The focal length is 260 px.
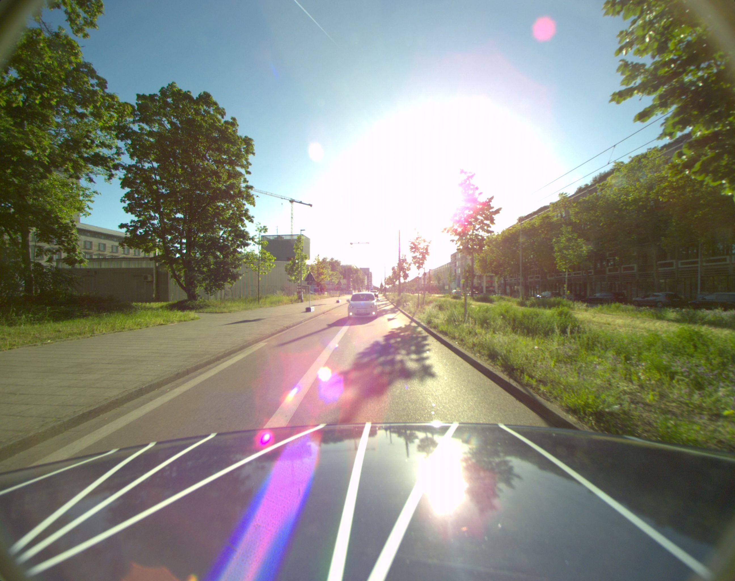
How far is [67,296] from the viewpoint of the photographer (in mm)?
13774

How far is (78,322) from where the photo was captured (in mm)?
10569

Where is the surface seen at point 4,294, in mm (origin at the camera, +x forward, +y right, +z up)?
(12592, -17779, -37)

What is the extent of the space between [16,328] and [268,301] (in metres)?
15.8

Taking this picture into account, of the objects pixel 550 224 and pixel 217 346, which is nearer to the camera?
pixel 217 346

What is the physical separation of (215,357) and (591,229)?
46.5 m

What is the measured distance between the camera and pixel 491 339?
7231mm

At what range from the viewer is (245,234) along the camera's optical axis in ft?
69.0

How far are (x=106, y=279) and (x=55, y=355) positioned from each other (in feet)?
78.5

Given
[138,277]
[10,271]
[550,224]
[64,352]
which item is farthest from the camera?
[550,224]

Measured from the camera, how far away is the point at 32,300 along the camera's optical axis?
527 inches

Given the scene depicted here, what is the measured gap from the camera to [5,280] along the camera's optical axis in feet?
33.3

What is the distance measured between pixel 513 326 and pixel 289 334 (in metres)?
8.31

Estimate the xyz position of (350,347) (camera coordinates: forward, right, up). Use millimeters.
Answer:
(7714, -568, -1606)

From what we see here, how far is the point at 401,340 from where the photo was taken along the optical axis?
8485 millimetres

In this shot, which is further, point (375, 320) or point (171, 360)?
point (375, 320)

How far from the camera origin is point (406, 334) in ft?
31.3

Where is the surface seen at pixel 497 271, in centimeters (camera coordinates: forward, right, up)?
(2993, 1496, 253)

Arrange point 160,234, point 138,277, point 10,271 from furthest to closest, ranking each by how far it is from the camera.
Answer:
point 138,277
point 160,234
point 10,271

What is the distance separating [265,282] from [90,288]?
1854cm

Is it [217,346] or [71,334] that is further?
[71,334]

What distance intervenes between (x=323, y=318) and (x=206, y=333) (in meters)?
7.20

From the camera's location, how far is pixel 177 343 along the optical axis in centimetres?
783
